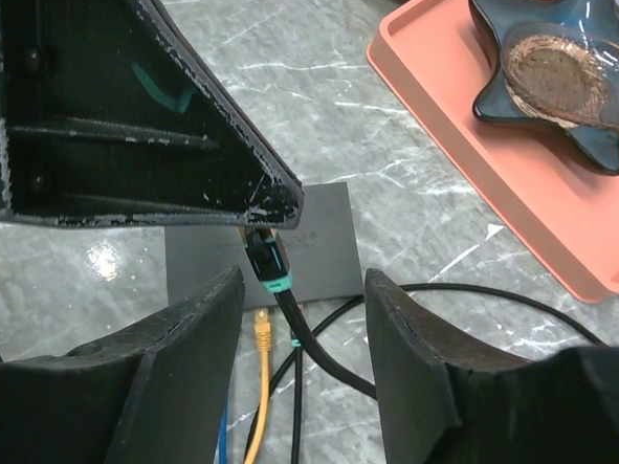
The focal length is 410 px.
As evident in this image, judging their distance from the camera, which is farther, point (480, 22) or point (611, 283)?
point (480, 22)

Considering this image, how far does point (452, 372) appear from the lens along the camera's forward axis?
6.0cm

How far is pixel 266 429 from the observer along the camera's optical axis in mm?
333

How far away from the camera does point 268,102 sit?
40.5 cm

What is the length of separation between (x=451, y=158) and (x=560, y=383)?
1.295 ft

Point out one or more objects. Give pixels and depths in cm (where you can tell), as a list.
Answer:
- loose yellow plug (262, 331): 33.6 cm
- switch (325, 235): 34.9 cm
- black cable (325, 355)

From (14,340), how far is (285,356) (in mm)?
221

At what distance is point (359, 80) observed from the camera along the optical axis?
418 mm

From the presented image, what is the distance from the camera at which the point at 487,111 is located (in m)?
0.356

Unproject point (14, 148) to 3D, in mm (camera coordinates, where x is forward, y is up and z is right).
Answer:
(97, 20, -69)

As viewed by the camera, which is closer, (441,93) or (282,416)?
(282,416)

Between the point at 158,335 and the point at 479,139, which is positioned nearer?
the point at 158,335

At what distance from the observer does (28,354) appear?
0.335 metres

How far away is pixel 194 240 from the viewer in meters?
0.342

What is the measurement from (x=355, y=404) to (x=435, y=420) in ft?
0.999

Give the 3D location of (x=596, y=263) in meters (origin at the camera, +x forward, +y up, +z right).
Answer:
(0.370, -0.029, 0.263)

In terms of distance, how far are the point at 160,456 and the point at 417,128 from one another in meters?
0.386

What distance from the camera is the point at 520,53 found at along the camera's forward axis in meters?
0.399
